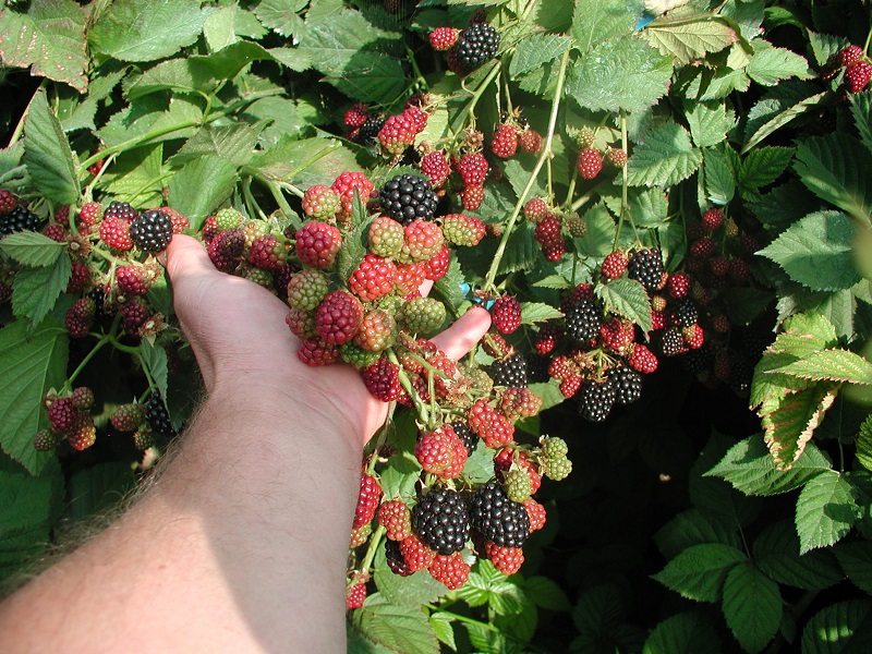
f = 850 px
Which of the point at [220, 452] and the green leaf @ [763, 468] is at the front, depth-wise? The point at [220, 452]
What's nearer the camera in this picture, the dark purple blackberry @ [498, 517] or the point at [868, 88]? The dark purple blackberry @ [498, 517]
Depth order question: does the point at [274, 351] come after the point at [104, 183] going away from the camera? No
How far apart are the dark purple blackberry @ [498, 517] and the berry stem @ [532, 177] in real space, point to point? 15.0 centimetres
